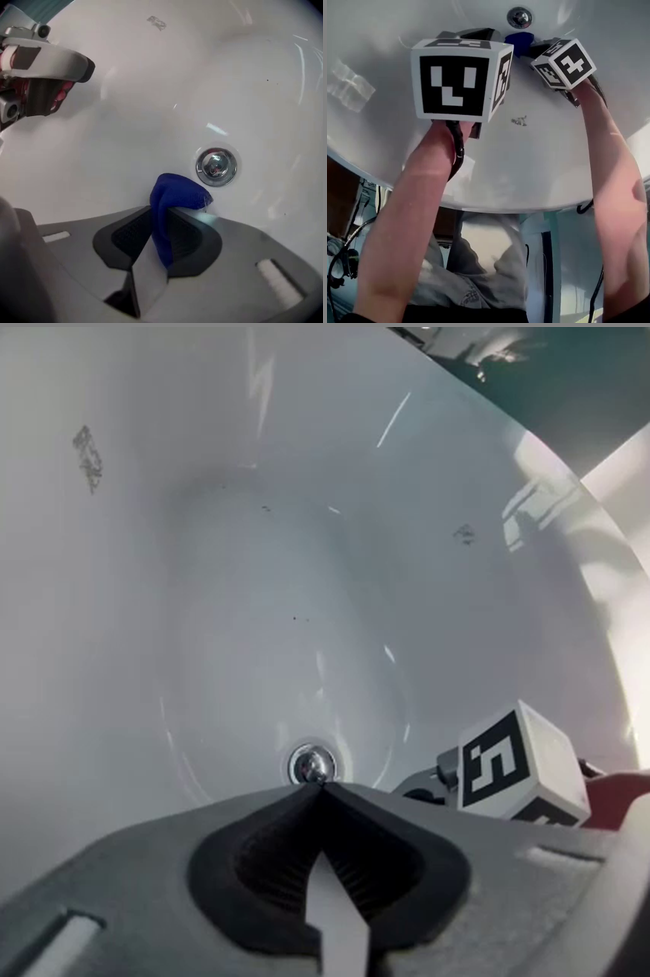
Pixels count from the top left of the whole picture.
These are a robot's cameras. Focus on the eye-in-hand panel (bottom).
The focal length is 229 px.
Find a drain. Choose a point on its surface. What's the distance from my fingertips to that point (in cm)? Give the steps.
Where the fingertips would meet: pixel (336, 781), depth ≈ 11.0 cm
Drain: pixel (310, 766), depth ≈ 29.9 cm
Ahead = object depth - fingertip depth = 29.9 - 11.0 = 18.9 cm
Right of the fingertips ≈ -2.1 cm
Down from the fingertips ≈ 7.0 cm
Distance = sqrt(ahead^2 + right^2 + down^2) = sqrt(18.9^2 + (-2.1)^2 + 7.0^2) = 20.3 cm
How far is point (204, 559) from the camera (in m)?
0.345
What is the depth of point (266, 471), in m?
0.463
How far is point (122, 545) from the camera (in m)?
0.284
